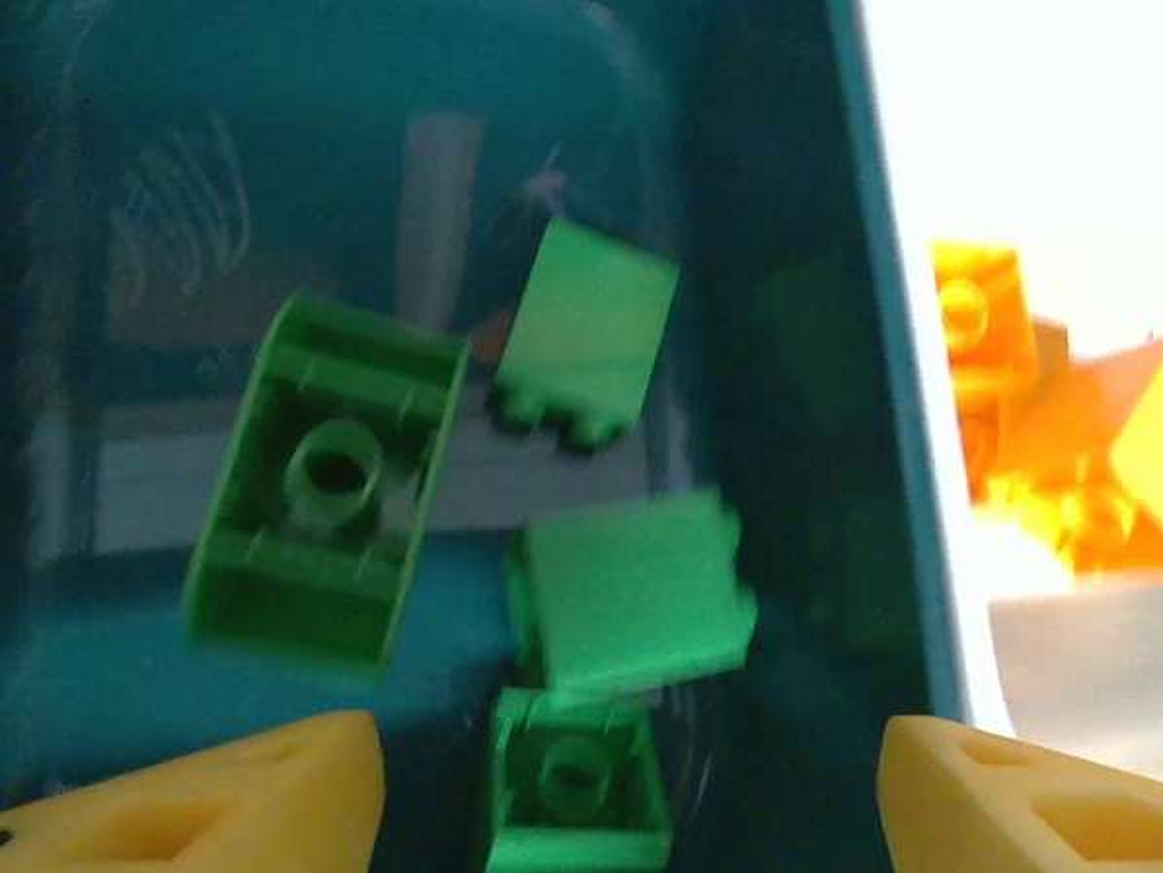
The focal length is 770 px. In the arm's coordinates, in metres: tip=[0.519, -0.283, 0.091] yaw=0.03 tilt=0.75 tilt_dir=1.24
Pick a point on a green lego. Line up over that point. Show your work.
Green lego: at (573, 842)
Where the gripper would land: (533, 716)
Offset right in the image ≈ 0.004 m
Offset up in the image ≈ -0.019 m
Image right, in the arm's axes = (cos(yaw), sin(yaw)) = (cos(0.03), sin(0.03)) = (1.000, 0.030)
Image up, in the arm's axes = (-sin(yaw), cos(yaw)) = (-0.030, 1.000)
Move = offset right * image right + offset up * image up = 0.004 * (1.000, 0.030) + (-0.019) * (-0.030, 1.000) = (0.005, -0.019) m
Goal = tip + move = (0.519, -0.283) + (0.005, -0.019) = (0.524, -0.302) m
Distance to move = sqrt(0.005^2 + (-0.019)^2) = 0.01965 m
Lined up before moving (within 0.02 m)? 0.01965 < 0.02, so yes
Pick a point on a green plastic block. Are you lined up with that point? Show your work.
Green plastic block: at (308, 540)
Where the gripper would land: (533, 716)
Offset right in the image ≈ -0.041 m
Offset up in the image ≈ 0.029 m
Image right, in the arm's axes = (cos(yaw), sin(yaw)) = (cos(0.03), sin(0.03)) = (1.000, 0.030)
Image up, in the arm's axes = (-sin(yaw), cos(yaw)) = (-0.030, 1.000)
Move = offset right * image right + offset up * image up = -0.041 * (1.000, 0.030) + 0.029 * (-0.030, 1.000) = (-0.042, 0.028) m
Goal = tip + move = (0.519, -0.283) + (-0.042, 0.028) = (0.477, -0.255) m
Distance to move = sqrt((-0.042)^2 + 0.028^2) = 0.050 m
Lined up (within 0.02 m)? 0.050 >= 0.02, so no
